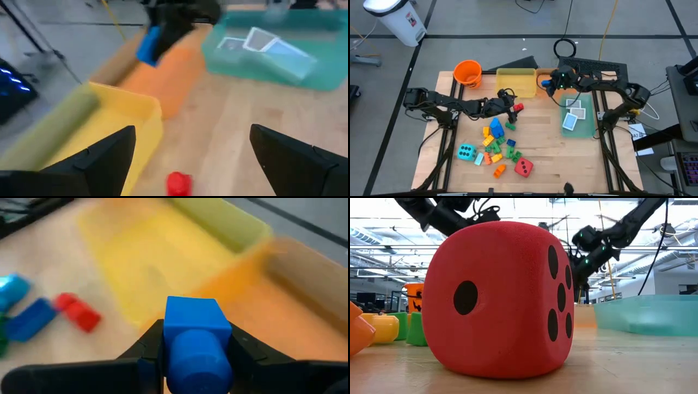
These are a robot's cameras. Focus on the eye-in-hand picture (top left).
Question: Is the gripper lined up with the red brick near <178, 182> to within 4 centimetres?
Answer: No.

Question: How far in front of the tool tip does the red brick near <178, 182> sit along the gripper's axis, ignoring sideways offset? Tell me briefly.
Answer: Something like 5.4 centimetres.

